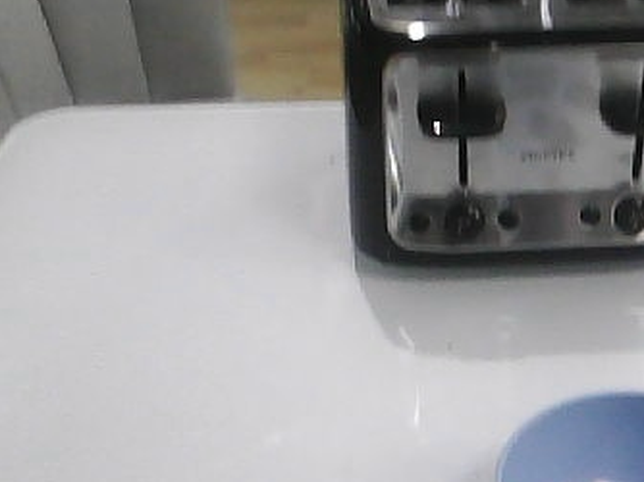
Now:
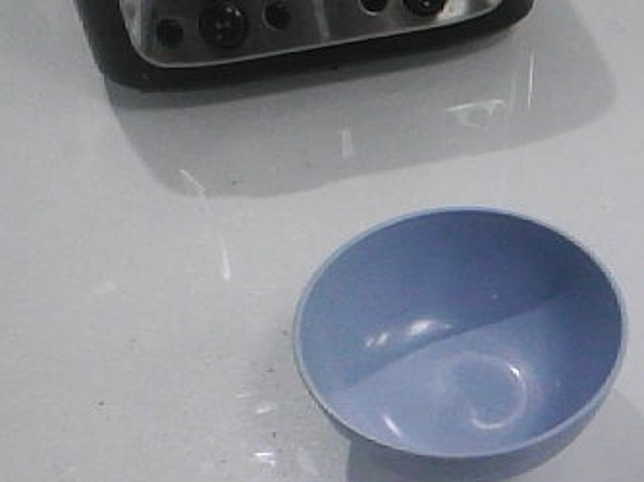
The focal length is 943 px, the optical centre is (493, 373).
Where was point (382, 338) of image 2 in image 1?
out of view
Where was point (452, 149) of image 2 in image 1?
[639, 344]
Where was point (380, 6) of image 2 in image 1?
[594, 222]
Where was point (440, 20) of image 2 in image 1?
[643, 239]
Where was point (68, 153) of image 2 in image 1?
[318, 306]
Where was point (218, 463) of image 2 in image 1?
out of view
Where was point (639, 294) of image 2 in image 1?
out of view
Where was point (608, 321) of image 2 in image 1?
out of view
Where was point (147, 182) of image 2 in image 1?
[378, 337]
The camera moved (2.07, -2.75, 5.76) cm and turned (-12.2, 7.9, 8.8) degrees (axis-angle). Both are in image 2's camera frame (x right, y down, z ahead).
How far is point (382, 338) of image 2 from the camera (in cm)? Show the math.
Same point in image 1: out of view, so can't triangulate
Estimated depth: about 42.8 cm
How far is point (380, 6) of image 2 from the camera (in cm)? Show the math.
Same point in image 1: (594, 222)
Lens distortion: small
With the camera's turn undone = (594, 222) rotated by (12.2, -7.9, -8.8) degrees = (424, 2)
Parallax in x = 424 - 380 = 44 px
Pixels from centre = 424 - 493 = -69 px
Depth = (focal length * move right - pixels from centre * move ahead) / parallax = (943 * 2.07 - (-69) * 5.76) / 44 = (1952.01 - (-397.44)) / 44 = 2349.45 / 44 = 53.4 cm
